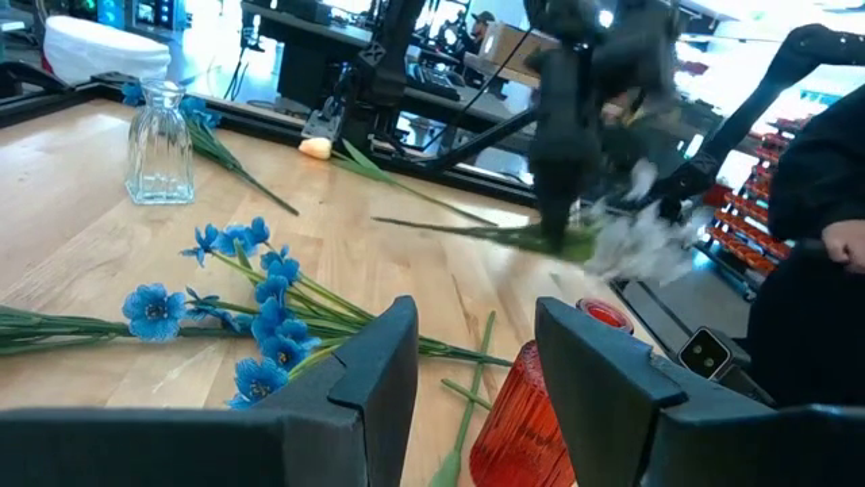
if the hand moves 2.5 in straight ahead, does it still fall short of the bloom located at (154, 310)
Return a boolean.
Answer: true
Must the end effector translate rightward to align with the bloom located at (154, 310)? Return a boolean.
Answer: false
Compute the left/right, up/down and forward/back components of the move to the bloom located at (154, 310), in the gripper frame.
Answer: left by 7.3 in, down by 2.9 in and forward by 5.7 in
